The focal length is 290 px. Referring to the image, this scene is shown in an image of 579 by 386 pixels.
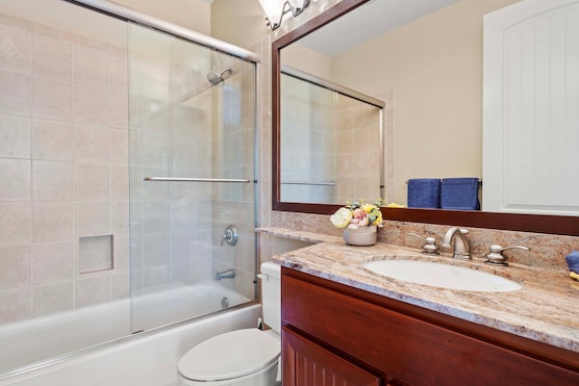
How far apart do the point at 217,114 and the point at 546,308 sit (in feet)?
6.46

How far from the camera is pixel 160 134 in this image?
1.79 m

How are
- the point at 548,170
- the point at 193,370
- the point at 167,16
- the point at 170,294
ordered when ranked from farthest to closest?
the point at 167,16 > the point at 170,294 > the point at 193,370 > the point at 548,170

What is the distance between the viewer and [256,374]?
1.13 m

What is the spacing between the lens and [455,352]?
0.56 m

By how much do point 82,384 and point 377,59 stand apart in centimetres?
198

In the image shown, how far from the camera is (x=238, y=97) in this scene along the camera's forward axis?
2.02 m

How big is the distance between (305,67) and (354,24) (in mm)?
354

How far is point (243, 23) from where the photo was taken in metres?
2.12

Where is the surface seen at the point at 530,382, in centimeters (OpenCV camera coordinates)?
(40, 31, 47)

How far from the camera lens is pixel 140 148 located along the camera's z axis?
1.69m

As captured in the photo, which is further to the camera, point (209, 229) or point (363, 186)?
point (209, 229)

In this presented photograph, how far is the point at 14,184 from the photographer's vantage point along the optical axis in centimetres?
172

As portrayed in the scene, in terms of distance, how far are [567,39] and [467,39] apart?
288 millimetres

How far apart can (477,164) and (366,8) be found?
868 mm

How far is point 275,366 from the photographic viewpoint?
1.20 metres

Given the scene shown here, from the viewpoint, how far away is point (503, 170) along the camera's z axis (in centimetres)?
95

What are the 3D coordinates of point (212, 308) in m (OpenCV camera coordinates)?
(-0.49, 0.75, 1.87)

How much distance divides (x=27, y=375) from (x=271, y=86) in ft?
6.09

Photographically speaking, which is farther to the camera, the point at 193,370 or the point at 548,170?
the point at 193,370

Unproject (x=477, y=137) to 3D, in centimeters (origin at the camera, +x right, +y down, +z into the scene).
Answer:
(65, -19, 101)

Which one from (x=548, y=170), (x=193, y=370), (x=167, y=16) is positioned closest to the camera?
(x=548, y=170)

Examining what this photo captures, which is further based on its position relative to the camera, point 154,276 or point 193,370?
point 154,276
